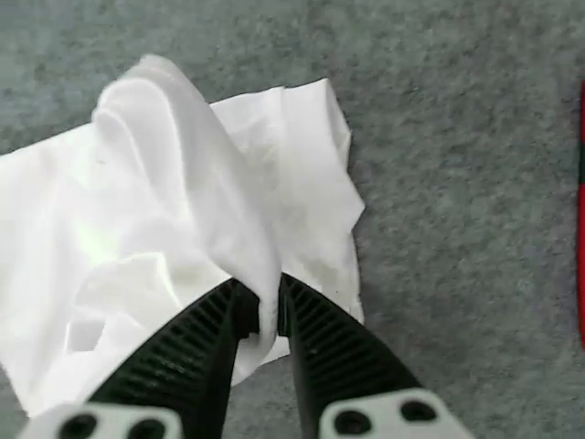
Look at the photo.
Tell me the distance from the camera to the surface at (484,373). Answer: 22.8 centimetres.
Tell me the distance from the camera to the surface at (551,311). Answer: 22.4 centimetres.
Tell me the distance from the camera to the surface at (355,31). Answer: 19.0 centimetres.
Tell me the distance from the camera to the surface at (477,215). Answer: 21.1 centimetres.
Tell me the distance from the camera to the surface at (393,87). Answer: 19.6 centimetres.
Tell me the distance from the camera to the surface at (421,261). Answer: 21.3 centimetres.
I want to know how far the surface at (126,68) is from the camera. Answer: 18.6 centimetres.
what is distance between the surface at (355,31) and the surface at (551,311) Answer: 17.9 centimetres.
